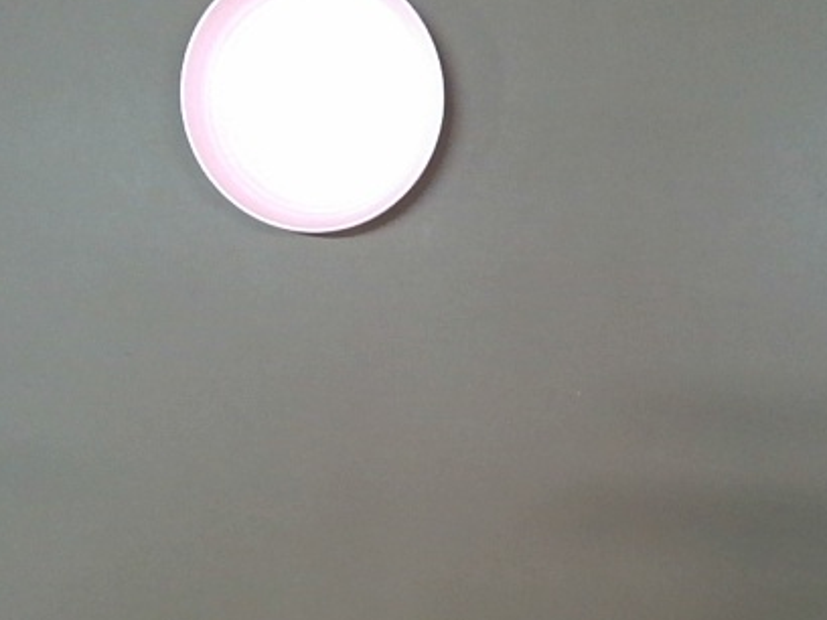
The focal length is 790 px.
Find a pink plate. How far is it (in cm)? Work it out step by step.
Position in the image: (313, 94)
Edges: (181, 96), (444, 96)
Apparent size = 444 − 181 = 263 px
Physical size ≈ 19.8 cm
Distance = focal length × physical size ÷ apparent size = 790 × 19.8 ÷ 263 = 59.5 cm
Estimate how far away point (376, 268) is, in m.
0.62
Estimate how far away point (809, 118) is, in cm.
59.6
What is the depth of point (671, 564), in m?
0.65
